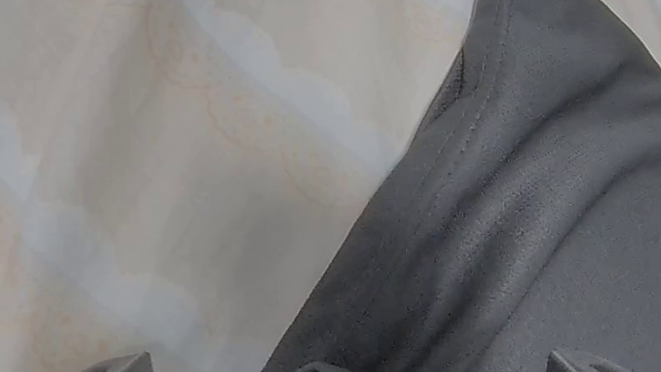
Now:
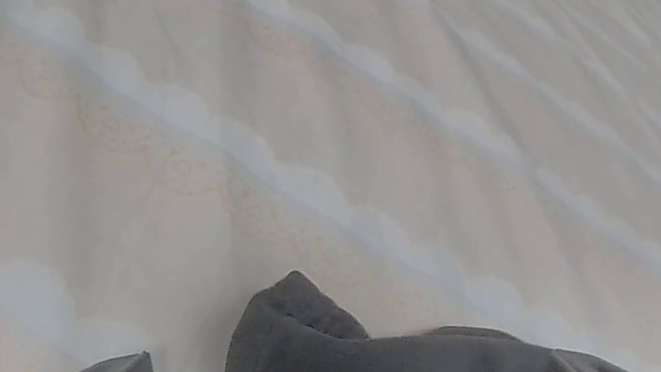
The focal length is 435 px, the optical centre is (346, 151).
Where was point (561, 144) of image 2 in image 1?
out of view
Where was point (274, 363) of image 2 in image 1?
out of view
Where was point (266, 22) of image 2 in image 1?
out of view
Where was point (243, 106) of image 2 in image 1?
out of view
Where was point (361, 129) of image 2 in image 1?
out of view
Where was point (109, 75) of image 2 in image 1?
out of view
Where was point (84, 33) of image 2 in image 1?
out of view
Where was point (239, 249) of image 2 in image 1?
out of view
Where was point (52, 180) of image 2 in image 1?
out of view
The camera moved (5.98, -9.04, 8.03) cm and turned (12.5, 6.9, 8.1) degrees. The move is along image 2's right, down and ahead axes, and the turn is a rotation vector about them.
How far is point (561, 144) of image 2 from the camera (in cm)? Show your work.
In image 1: out of view, so can't triangulate
Estimated depth ≈ 23.5 cm
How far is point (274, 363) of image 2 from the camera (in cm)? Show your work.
In image 1: out of view, so can't triangulate
Estimated depth ≈ 10.3 cm
